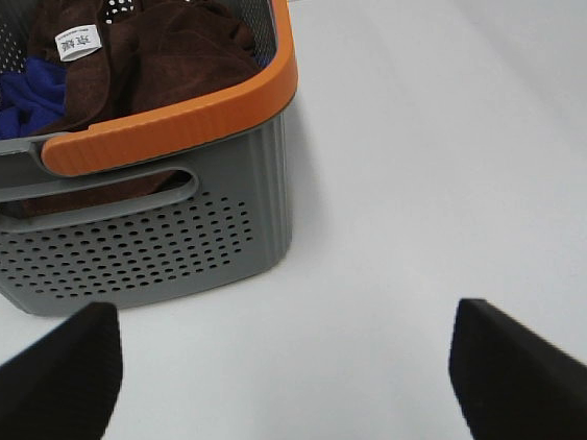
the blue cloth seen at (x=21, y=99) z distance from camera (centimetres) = 44.9
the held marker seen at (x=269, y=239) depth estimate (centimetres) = Can't see any held marker
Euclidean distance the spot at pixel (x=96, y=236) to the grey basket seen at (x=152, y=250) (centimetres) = 4.0
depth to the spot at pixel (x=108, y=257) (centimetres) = 34.4
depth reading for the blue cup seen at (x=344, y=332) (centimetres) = Not in view
